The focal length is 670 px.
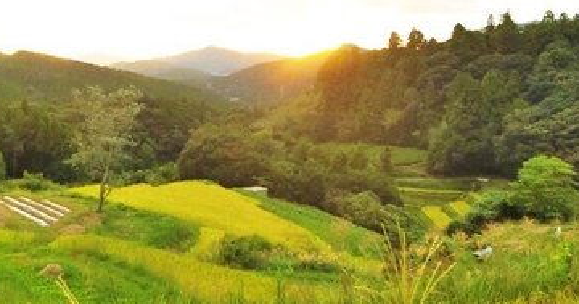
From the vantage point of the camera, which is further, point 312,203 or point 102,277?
point 312,203

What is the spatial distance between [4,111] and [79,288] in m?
67.0

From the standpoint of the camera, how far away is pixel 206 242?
1025 inches

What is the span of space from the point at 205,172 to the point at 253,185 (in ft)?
19.4

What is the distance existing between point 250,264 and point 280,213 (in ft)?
60.1

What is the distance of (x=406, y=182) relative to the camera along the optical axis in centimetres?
7741

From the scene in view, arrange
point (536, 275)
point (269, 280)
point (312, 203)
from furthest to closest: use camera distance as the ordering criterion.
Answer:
point (312, 203), point (269, 280), point (536, 275)

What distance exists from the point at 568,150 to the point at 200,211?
163ft

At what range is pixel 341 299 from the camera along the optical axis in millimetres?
8642

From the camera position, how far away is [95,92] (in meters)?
32.9

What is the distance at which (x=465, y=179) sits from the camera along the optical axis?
78.5 metres

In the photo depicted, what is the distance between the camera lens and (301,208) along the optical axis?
47411 millimetres

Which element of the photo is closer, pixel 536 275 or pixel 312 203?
pixel 536 275

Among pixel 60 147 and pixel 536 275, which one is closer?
pixel 536 275

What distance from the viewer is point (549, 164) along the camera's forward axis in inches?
1385

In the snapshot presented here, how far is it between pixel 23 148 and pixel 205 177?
73.3ft

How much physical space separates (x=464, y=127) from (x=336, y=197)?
3104 cm

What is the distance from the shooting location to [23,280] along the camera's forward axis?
1060cm

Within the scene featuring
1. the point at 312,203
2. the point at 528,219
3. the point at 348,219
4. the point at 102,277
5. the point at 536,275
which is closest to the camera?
the point at 536,275

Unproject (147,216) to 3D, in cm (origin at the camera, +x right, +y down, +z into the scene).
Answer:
(-637, 288, 2927)

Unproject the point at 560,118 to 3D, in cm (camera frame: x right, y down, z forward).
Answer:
(2874, -341, 7454)

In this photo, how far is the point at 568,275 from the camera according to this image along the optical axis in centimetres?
1004

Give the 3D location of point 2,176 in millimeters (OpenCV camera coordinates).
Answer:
(-24106, 2025, 54411)
